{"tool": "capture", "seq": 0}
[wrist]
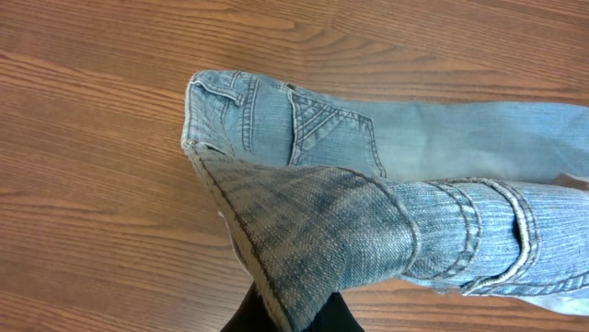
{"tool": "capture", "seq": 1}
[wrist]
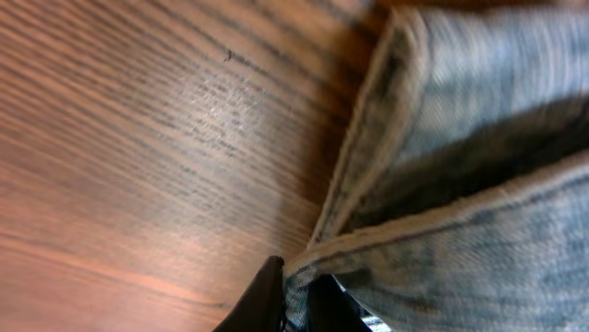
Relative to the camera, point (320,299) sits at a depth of 0.067 metres.
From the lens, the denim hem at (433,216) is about 0.095 metres away.
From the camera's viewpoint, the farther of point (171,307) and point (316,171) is point (171,307).
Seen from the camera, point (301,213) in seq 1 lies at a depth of 0.113 metres.
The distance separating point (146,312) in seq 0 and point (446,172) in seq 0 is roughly 0.406 metres.
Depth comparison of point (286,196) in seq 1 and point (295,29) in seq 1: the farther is point (286,196) in seq 1.
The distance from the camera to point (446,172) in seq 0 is 0.370 metres.
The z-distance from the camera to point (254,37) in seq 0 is 0.378 metres.
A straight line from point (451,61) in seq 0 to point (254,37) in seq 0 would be 0.254 metres long.
